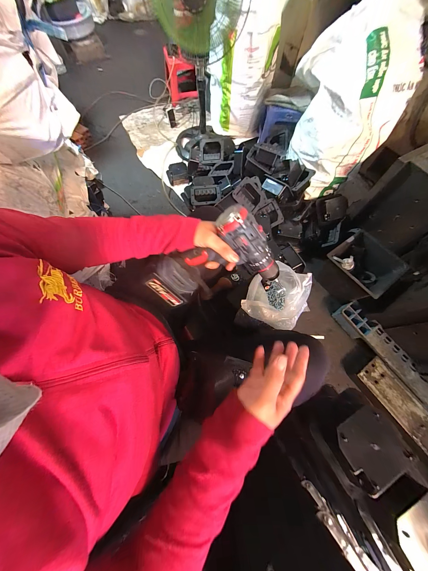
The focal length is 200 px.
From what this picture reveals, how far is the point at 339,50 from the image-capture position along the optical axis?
2.488 ft

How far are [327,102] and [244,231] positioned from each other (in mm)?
976

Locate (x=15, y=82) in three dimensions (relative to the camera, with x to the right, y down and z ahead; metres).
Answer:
(-0.378, -0.387, 0.374)

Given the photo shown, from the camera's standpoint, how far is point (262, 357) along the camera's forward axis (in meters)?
0.335

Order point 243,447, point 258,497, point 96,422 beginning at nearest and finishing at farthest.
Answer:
point 96,422, point 243,447, point 258,497

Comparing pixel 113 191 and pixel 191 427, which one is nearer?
pixel 191 427

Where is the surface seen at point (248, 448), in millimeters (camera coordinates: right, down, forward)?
(39, 185, 233)

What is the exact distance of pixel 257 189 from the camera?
3.164 ft

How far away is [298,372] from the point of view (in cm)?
28.8

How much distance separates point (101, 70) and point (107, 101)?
2.286 feet

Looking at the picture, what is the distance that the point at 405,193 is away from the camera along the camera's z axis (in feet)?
2.627

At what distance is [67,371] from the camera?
0.201 metres

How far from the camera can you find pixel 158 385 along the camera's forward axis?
1.089 ft

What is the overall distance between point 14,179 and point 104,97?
168.1 cm

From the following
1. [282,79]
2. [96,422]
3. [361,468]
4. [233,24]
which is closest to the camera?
[96,422]

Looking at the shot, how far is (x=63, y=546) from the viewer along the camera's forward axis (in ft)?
0.468

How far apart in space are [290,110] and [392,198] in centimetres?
78.5

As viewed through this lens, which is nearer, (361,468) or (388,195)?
(361,468)

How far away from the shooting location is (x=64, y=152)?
3.465 ft

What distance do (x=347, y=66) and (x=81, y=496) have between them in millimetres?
1341

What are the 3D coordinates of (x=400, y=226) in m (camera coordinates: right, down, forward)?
(0.808, -0.259, 0.864)

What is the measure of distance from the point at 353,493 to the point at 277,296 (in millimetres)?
439

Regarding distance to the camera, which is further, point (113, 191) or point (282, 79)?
point (282, 79)
